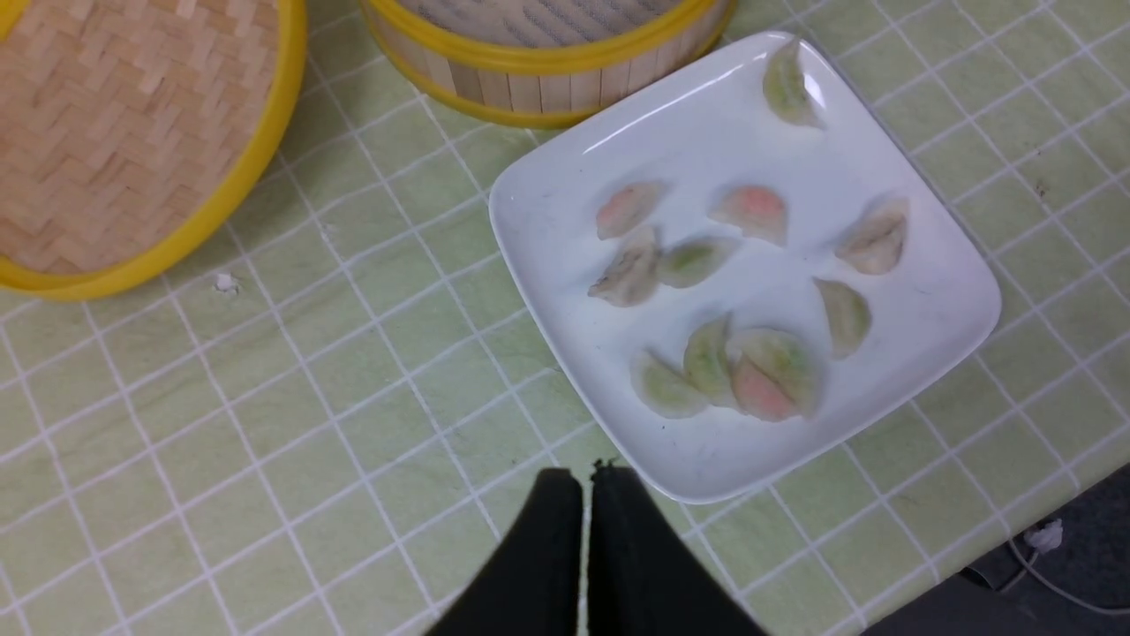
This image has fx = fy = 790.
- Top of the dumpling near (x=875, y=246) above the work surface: 2.8cm
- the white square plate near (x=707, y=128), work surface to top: 2.0cm
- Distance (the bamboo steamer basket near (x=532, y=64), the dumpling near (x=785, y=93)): 16.2cm
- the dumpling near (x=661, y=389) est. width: 2.5cm
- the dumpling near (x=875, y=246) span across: 3.1cm
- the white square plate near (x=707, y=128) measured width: 24.1cm
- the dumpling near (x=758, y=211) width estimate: 4.0cm
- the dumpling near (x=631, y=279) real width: 3.1cm
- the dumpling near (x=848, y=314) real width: 2.5cm
